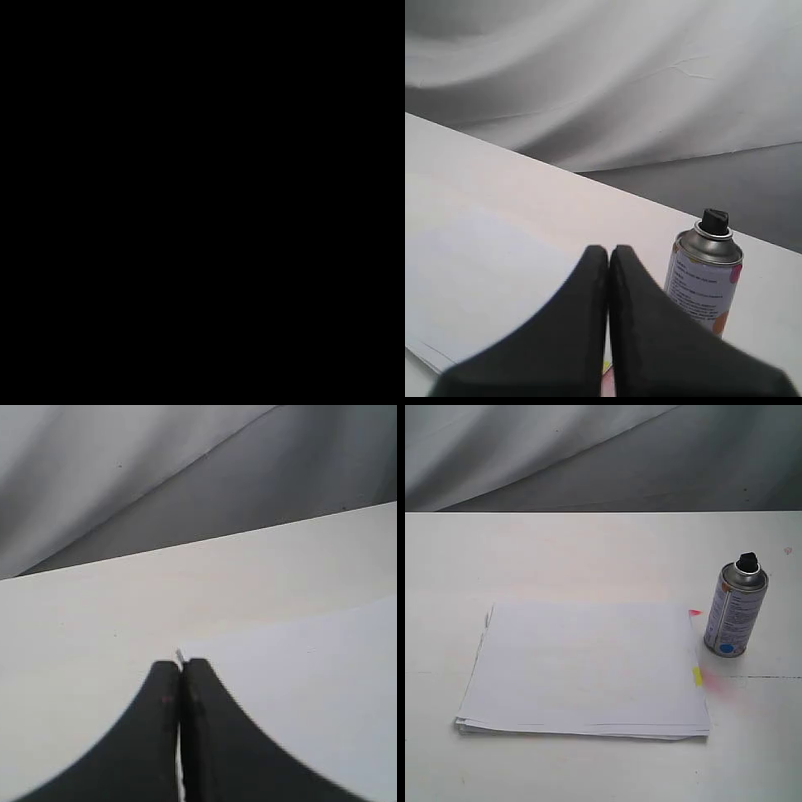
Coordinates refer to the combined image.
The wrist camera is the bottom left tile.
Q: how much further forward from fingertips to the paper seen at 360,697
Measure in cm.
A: 24.6 centimeters.
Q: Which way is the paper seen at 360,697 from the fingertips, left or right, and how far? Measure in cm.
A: 14.7 centimeters right.
